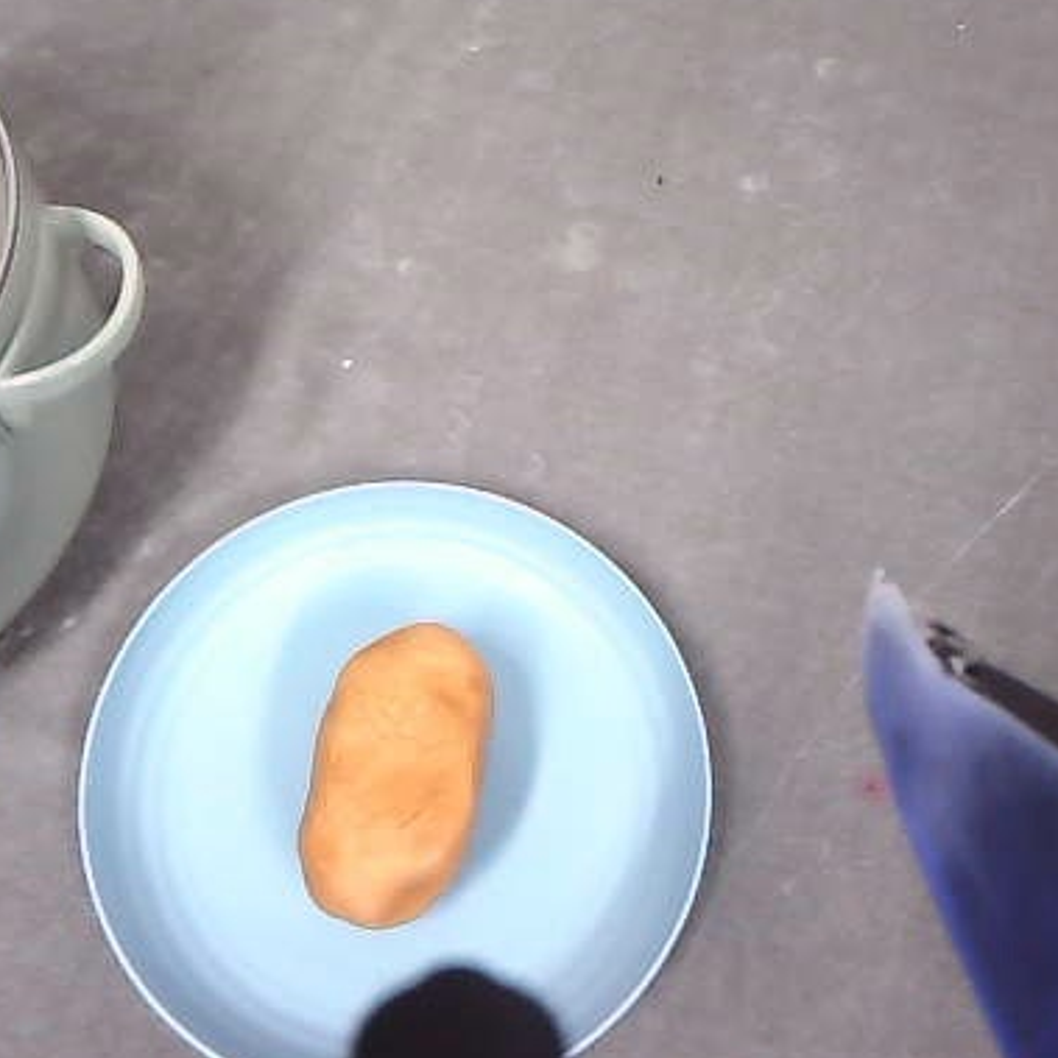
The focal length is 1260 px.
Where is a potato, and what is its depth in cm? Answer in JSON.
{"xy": [406, 724], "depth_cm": 37.4}
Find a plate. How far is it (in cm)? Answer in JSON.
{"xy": [568, 900], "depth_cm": 39.8}
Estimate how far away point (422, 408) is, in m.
0.501
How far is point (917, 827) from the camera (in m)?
0.121
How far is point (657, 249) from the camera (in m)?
0.542
